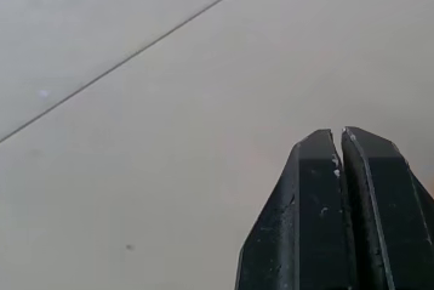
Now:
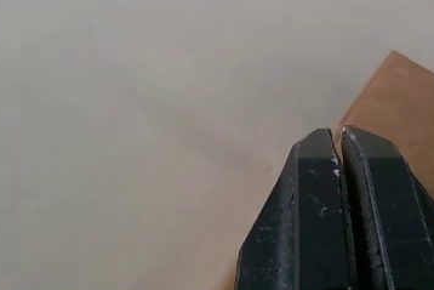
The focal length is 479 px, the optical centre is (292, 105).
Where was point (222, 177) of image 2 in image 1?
hidden
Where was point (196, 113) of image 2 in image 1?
hidden
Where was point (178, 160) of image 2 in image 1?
hidden
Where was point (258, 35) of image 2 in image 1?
[363, 102]
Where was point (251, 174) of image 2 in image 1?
hidden
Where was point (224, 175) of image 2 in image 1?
hidden
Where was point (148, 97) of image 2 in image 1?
hidden
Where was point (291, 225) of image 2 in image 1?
on the gripper
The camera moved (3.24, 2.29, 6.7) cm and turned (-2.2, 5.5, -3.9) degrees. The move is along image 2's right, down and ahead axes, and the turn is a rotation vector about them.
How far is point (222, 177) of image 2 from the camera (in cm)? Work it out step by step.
In image 1: hidden, so can't triangulate
Estimated depth ≈ 17.2 cm
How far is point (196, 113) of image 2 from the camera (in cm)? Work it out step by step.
In image 1: hidden, so can't triangulate
Estimated depth ≈ 18.8 cm
